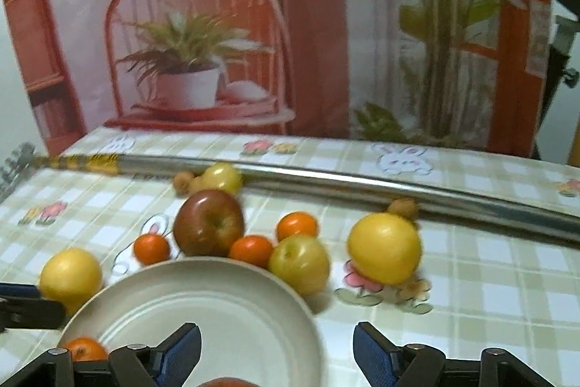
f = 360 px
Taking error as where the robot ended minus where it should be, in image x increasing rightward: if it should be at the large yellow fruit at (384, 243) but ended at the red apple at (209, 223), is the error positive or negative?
negative
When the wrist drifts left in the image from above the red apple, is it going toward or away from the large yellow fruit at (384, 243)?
away from
